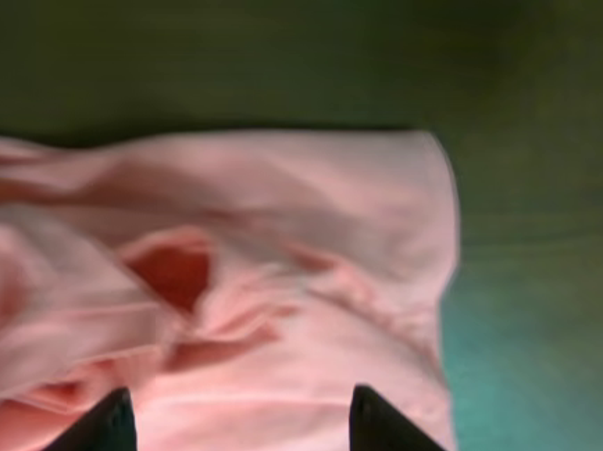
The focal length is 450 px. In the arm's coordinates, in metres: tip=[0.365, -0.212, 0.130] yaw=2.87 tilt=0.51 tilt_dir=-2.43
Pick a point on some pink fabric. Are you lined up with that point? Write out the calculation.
Pink fabric: at (209, 269)
Going straight down, the gripper lands at: (177, 327)
Error right in the image ≈ 0.013 m
Error up in the image ≈ 0.023 m
Image right, in the arm's axes = (cos(yaw), sin(yaw)) = (cos(2.87), sin(2.87)) = (-0.963, 0.268)
Image up, in the arm's axes = (-sin(yaw), cos(yaw)) = (-0.268, -0.963)
Move = error right × image right + error up × image up = 0.013 × (-0.963, 0.268) + 0.023 × (-0.268, -0.963) = (-0.019, -0.019) m
Target = tip + move = (0.365, -0.212) + (-0.019, -0.019) = (0.346, -0.231) m
Distance to move = √((-0.019)² + (-0.019)²) = 0.027 m
Lined up (within 0.02 m)? 0.027 ≥ 0.02, so no
